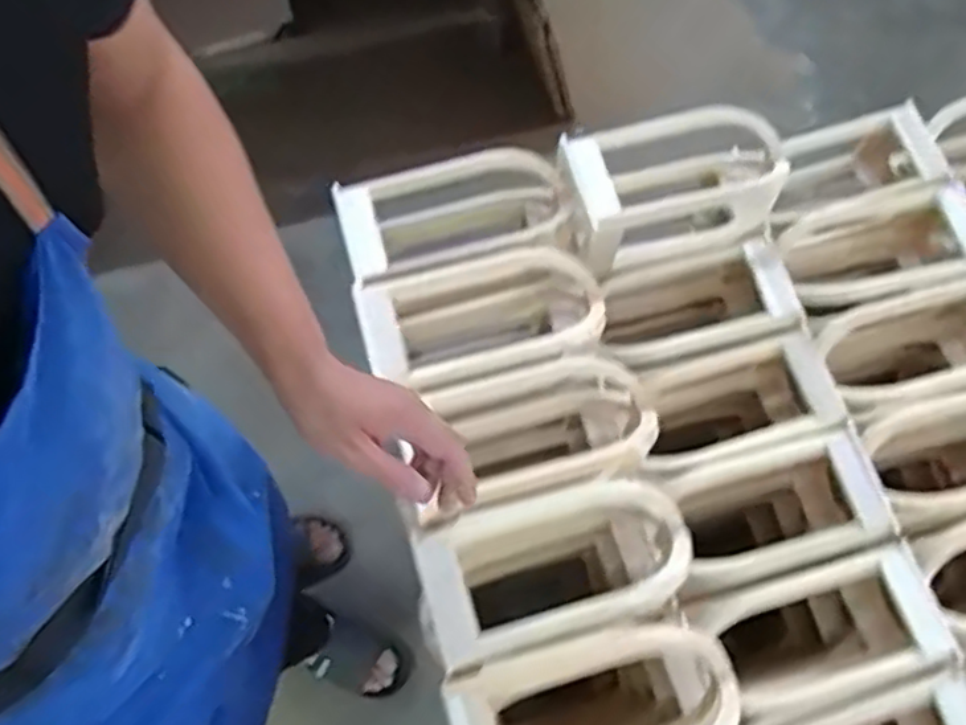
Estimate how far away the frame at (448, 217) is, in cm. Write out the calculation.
Opposite edges: (341, 234), (559, 186)
Real size ≈ 24.2 cm
Apparent size = sqrt((559 - 341)^2 + (234 - 186)^2) = 223 px
Focal length ≈ 830 px
Distance from the camera = focal length * real size / apparent size = 830 * 24.2 / 223 = 90.1 cm
